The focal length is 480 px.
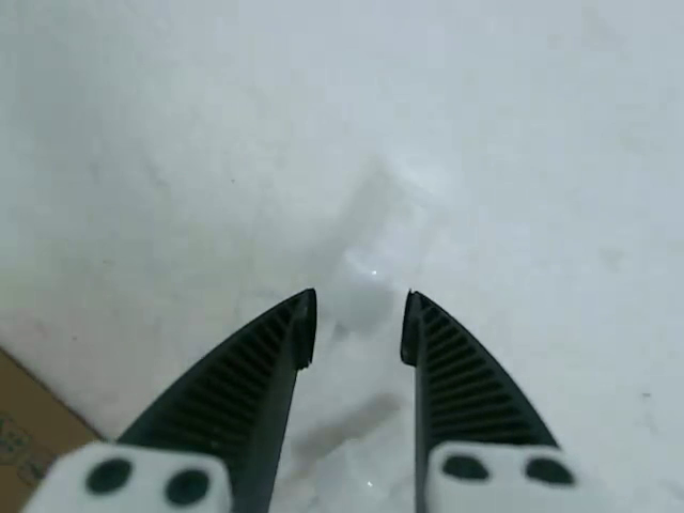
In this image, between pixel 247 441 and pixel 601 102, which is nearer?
pixel 247 441

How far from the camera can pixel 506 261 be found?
0.160 meters

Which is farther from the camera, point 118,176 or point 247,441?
point 118,176

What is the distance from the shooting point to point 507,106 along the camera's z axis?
0.468 feet

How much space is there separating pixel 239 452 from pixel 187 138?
0.344 feet

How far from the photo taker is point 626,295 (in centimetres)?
15.7

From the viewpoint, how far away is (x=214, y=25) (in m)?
0.143

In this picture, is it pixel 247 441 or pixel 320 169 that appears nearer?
pixel 247 441

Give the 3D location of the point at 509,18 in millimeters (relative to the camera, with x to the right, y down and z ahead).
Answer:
(44, -67, 135)

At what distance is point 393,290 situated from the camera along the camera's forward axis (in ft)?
0.531

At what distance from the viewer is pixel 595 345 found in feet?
0.540

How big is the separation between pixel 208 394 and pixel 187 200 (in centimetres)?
8.3

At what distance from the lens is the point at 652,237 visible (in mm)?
151

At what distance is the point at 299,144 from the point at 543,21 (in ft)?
0.254

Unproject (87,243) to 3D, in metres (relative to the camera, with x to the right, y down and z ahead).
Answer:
(-0.091, -0.005, 0.167)

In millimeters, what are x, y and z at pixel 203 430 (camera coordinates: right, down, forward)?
(-26, 31, 87)

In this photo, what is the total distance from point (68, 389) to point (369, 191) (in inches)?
5.47

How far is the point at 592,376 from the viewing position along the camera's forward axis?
167mm

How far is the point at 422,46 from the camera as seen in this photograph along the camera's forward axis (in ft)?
0.458

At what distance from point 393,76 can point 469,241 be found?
0.057m

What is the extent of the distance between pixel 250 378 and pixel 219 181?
77 mm
